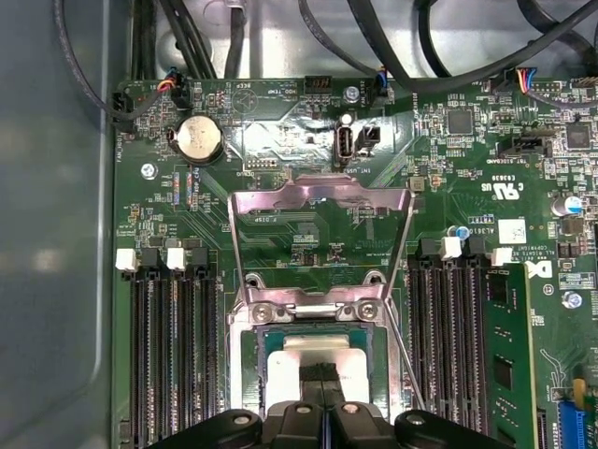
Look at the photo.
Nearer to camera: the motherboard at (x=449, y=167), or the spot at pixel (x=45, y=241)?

Going with the spot at pixel (x=45, y=241).

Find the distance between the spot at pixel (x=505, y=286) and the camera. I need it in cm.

The spot at pixel (x=505, y=286) sits about 15.1 cm away.

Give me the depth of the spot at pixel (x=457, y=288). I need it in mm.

That's 166 mm.

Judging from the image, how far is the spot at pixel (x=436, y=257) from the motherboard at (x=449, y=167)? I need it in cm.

I'd say 4.5 cm.

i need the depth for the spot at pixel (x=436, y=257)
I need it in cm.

The spot at pixel (x=436, y=257) sits about 16.2 cm away.

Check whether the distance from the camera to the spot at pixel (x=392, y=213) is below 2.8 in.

no

